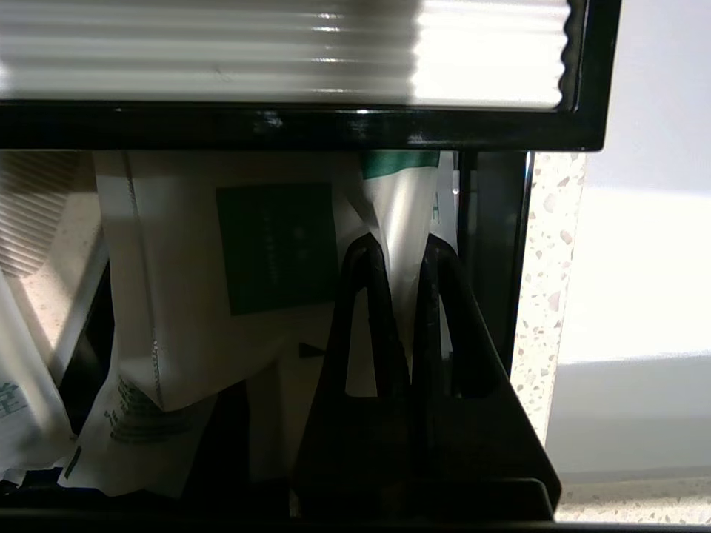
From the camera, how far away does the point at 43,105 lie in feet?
0.270

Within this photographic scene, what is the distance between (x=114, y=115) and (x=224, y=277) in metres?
0.050

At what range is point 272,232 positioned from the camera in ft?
0.398

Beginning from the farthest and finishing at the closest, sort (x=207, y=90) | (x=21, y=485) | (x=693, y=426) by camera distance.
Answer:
(x=693, y=426), (x=21, y=485), (x=207, y=90)

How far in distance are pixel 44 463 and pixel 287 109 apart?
12.8 centimetres

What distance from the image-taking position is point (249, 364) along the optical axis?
13.3 centimetres

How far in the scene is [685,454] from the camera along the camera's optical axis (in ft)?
0.779

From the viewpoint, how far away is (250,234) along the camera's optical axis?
0.398 ft

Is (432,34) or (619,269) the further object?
(619,269)

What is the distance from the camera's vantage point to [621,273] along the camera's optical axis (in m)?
0.329

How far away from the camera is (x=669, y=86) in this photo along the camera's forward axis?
1.031 ft

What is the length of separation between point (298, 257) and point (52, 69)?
6.4cm

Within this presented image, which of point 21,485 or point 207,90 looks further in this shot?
point 21,485

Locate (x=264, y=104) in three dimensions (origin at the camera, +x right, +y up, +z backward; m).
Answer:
(-0.016, 0.029, -0.087)

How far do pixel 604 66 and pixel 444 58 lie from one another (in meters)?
0.032

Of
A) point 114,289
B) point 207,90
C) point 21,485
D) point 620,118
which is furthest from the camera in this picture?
point 620,118

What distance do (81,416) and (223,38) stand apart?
4.75 inches

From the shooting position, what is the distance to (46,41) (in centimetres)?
8.0

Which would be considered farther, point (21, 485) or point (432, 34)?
point (21, 485)

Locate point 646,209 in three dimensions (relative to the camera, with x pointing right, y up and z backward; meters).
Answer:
(0.200, 0.039, -0.327)

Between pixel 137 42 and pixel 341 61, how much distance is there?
0.114 ft

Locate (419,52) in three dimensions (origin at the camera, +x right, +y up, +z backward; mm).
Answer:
(12, 39, -88)

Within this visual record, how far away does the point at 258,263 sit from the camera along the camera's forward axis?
12.4cm
